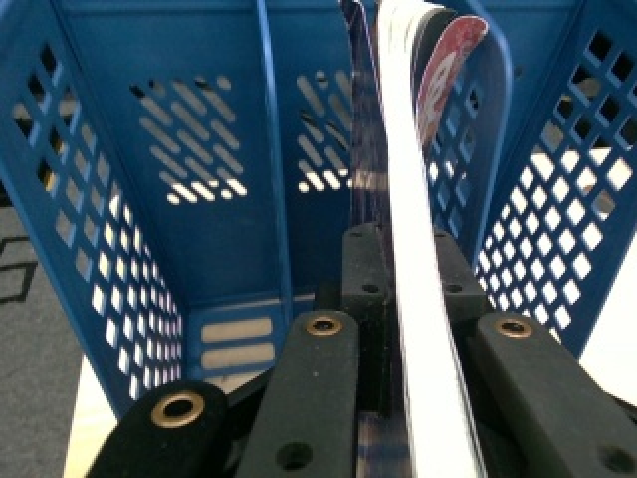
**Question:** How do pixel (413,343) and the rack @ (86,210) compare, which is closer to the camera? Answer in JSON.
**Answer:** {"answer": "pixel (413,343)"}

**Question:** I want to know how far pixel (333,86) is from the camera. Answer in centimetres. Answer in JSON.
**Answer:** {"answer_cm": 23.2}

**Question:** Which is at a greater distance from the camera, pixel (178,32) or pixel (411,333)? Answer in JSON.
**Answer:** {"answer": "pixel (178,32)"}

**Question:** Is pixel (10,42) nearer the camera than pixel (30,261), or is it the reverse? Answer in JSON.
**Answer:** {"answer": "pixel (10,42)"}

